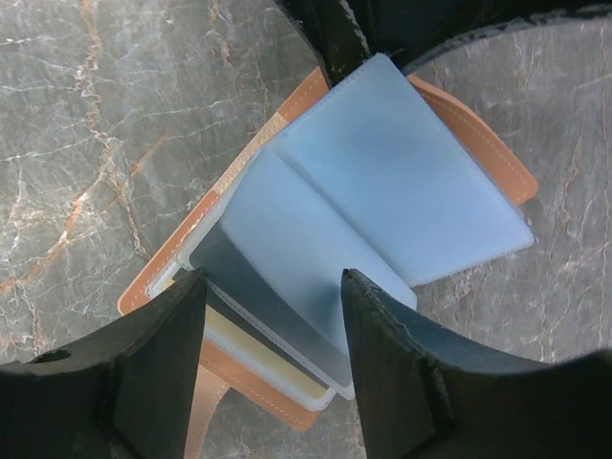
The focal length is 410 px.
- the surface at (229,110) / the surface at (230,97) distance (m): 0.005
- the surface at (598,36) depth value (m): 0.208
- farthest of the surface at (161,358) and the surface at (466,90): surface at (466,90)
